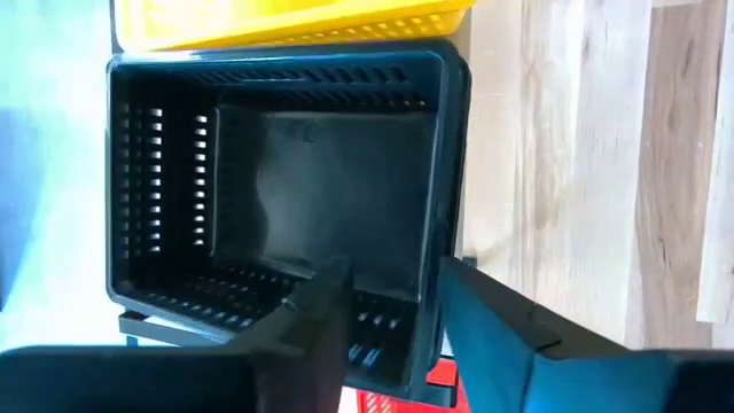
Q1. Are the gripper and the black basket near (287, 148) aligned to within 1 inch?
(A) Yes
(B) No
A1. (B)

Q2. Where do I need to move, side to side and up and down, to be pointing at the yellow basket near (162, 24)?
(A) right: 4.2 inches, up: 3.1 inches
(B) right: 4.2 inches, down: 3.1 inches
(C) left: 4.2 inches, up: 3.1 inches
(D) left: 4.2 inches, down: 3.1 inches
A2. (C)

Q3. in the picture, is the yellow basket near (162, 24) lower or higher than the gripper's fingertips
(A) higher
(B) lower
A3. (A)

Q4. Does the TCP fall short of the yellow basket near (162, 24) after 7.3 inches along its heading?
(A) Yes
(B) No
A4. (B)

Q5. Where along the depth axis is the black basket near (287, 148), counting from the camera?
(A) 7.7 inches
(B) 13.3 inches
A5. (A)

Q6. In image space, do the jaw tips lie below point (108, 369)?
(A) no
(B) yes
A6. (A)

